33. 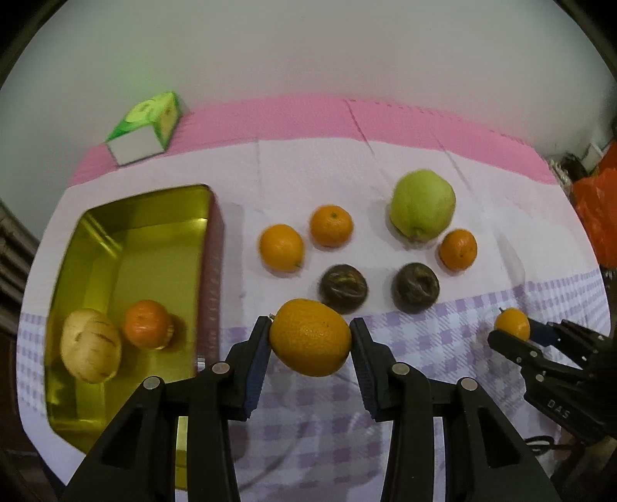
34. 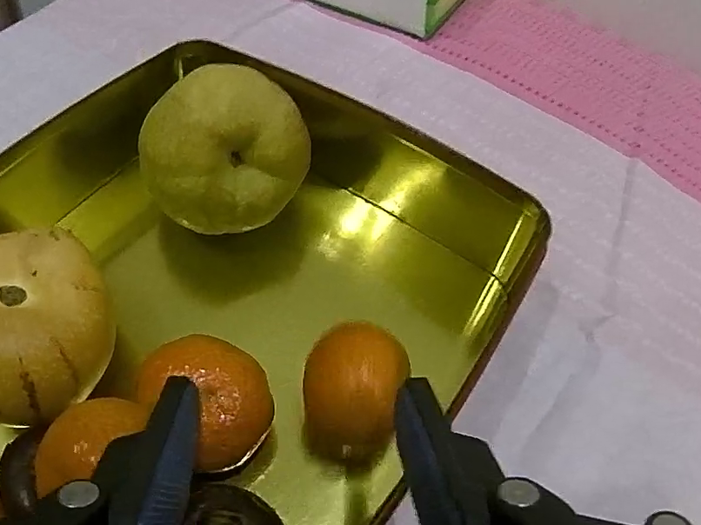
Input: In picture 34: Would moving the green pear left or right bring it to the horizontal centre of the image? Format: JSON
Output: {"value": "right"}
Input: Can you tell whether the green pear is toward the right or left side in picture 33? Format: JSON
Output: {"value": "right"}
